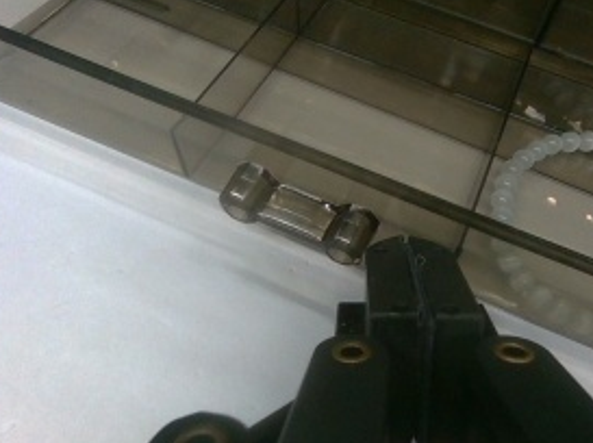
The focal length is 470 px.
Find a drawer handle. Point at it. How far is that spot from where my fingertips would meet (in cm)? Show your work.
Where the fingertips would meet: at (395, 281), depth ≈ 11.2 cm
Drawer handle: at (298, 213), depth ≈ 9.2 cm
Ahead = object depth - fingertip depth = 9.2 - 11.2 = -2.0 cm
Right of the fingertips ≈ -2.0 cm
Down from the fingertips ≈ -1.4 cm
Distance = sqrt(ahead^2 + right^2 + down^2) = sqrt((-2.0)^2 + (-2.0)^2 + (-1.4)^2) = 3.2 cm
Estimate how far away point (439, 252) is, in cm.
8.5
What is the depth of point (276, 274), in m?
0.119
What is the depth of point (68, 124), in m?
0.130
